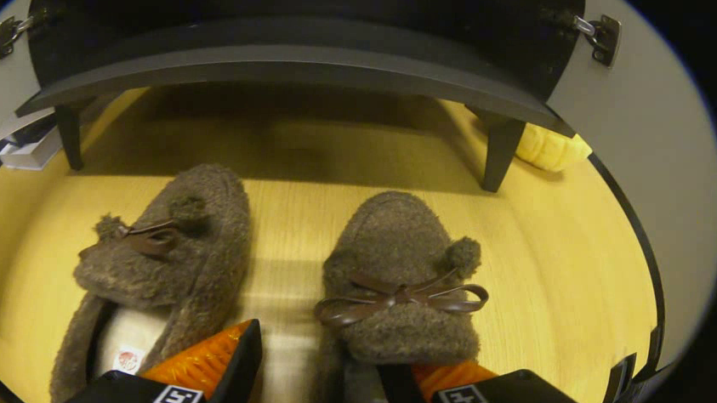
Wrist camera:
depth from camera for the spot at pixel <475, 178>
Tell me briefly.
Looks like 28.4 centimetres.
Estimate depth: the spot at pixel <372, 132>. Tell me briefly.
Maybe 29.6 centimetres.
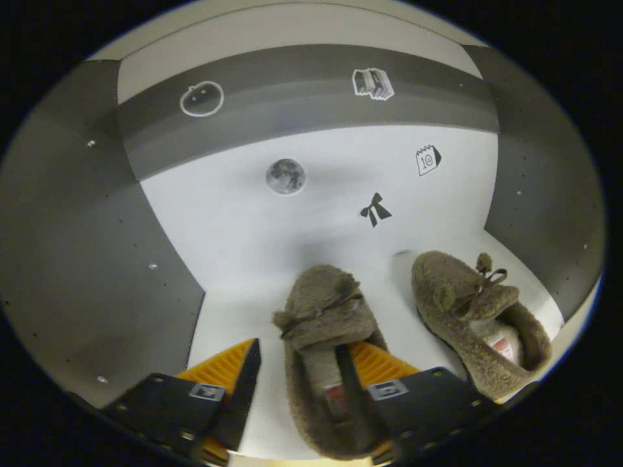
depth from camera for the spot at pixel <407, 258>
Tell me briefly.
Looks like 29.0 centimetres.
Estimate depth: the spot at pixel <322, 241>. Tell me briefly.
Maybe 25.6 centimetres.
